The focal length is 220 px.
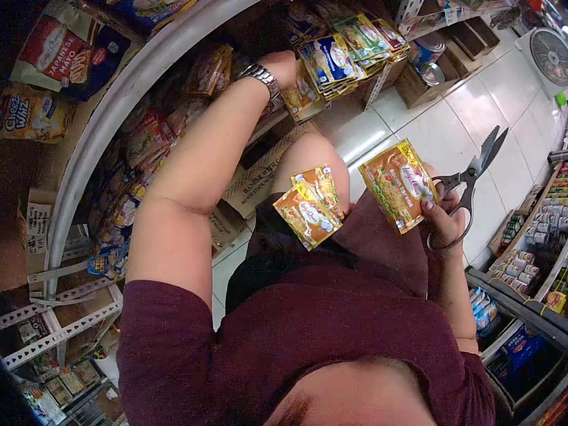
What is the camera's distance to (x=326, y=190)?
1.281ft

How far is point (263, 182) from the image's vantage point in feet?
1.88

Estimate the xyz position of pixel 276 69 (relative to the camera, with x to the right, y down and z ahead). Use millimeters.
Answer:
(-15, -212, 271)

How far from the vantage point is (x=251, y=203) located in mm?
588

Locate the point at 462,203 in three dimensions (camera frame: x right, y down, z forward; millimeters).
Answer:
(220, -12, 201)

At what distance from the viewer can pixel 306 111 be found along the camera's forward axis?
42.7 cm

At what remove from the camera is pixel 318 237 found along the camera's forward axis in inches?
14.78

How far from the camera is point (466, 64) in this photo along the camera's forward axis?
0.77 meters

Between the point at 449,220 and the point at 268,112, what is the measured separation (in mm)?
376

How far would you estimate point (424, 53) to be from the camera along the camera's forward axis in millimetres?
517

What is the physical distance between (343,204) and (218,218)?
1.341ft

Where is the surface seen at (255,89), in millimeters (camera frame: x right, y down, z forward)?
(-39, -157, 245)

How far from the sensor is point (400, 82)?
76.8 cm

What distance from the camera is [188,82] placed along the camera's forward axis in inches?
12.41
